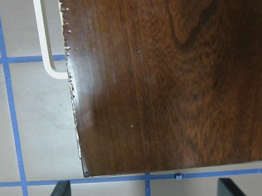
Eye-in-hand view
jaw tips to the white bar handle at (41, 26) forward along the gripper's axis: 0.112 meters
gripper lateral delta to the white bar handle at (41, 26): 0.103 meters to the left
